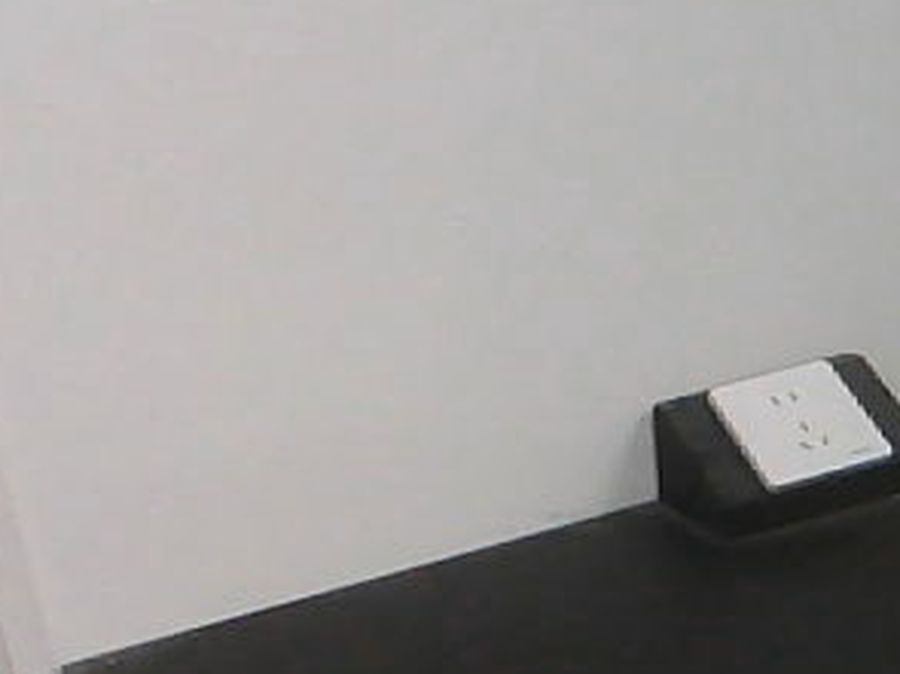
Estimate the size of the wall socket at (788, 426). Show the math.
Real size ≈ 8.6 cm
Endpoints: (736, 442), (859, 406)
Size in pixels = √((859 - 736)² + (442 - 406)²) = 128 px
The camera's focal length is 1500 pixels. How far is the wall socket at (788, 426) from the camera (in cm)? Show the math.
Depth = focal length · real size / size in pixels = 1500 · 8.6 / 128 = 100.8 cm
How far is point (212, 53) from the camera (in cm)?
85.0
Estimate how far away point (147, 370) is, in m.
0.900
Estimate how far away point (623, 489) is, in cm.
101.4
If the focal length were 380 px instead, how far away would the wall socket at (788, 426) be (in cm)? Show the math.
Depth = focal length · real size / size in pixels = 380 · 8.6 / 128 = 25.5 cm
